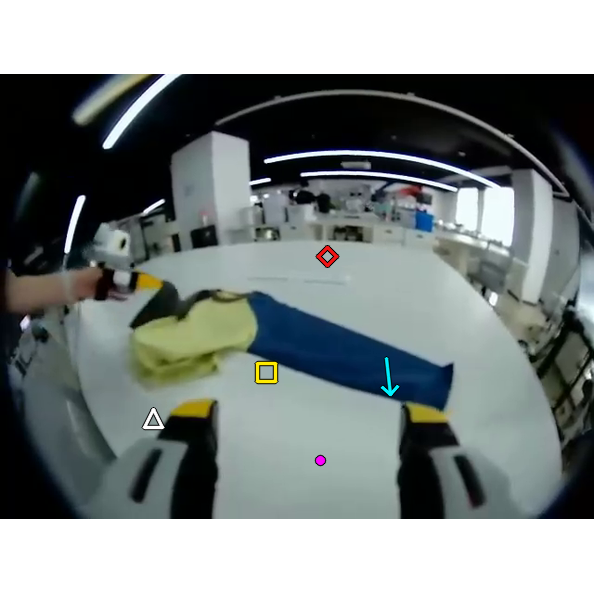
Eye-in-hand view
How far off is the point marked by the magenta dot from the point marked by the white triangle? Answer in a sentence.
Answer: The point marked by the white triangle and the point marked by the magenta dot are 22.4 centimeters apart.
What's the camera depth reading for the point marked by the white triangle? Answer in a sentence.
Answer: The depth of the point marked by the white triangle is 17.5 centimeters.
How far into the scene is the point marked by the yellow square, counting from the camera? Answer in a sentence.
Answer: The estimated depth of the point marked by the yellow square from the camera is 26.2 centimeters.
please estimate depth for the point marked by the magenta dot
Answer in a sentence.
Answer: The camera sees the point marked by the magenta dot at a depth of 15.0 centimeters.
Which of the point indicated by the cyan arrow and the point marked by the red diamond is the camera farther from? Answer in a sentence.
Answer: Comparing the point indicated by the cyan arrow with the point marked by the red diamond, the object at greater depth is the point marked by the red diamond.
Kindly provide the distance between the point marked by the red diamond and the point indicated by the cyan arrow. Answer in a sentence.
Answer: Taking depth into account, the point marked by the red diamond and the point indicated by the cyan arrow are 65.3 centimeters apart.
